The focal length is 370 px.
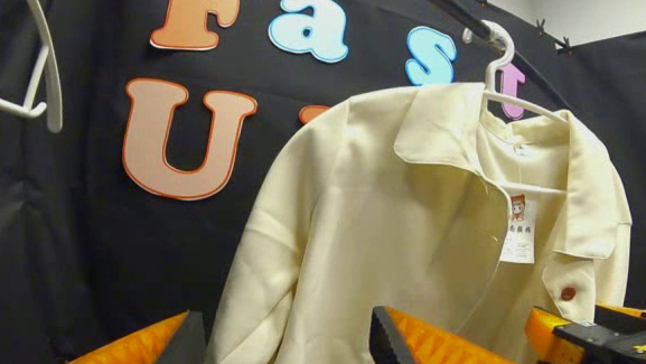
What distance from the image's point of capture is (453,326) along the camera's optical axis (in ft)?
0.94

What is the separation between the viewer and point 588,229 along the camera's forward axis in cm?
25.0

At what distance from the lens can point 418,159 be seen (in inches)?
11.30

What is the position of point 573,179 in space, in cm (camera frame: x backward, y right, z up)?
(-26.7, 22.7, -0.4)

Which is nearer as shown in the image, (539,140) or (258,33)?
(539,140)

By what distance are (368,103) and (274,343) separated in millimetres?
268

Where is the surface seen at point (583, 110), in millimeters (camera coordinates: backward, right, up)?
(-1084, 1013, 276)

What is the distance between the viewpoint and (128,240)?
0.79 m

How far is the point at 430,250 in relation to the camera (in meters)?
0.30

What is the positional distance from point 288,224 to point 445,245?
0.14m

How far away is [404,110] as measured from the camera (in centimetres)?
32.5

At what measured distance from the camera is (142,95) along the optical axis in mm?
783

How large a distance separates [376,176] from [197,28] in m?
0.76

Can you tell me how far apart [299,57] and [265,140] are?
0.26m

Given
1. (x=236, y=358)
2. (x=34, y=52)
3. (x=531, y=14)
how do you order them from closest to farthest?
(x=236, y=358) < (x=34, y=52) < (x=531, y=14)

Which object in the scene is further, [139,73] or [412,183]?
[139,73]

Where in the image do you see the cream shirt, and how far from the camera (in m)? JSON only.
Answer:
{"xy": [401, 271], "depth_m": 0.304}

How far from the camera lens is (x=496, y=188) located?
0.847 ft
